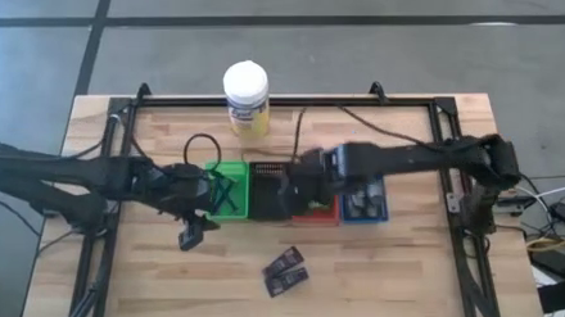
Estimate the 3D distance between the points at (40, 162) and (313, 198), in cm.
51.1
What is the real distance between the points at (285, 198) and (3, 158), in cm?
50.2
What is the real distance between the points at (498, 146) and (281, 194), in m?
0.399
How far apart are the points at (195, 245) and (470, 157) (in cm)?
51.3
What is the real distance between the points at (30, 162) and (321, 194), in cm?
52.1
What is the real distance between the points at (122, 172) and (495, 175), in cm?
62.4
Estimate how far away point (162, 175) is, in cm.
70.0
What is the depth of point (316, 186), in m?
0.733
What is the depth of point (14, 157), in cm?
68.3
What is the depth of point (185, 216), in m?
0.825
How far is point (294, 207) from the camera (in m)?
0.824
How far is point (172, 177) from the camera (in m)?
0.713
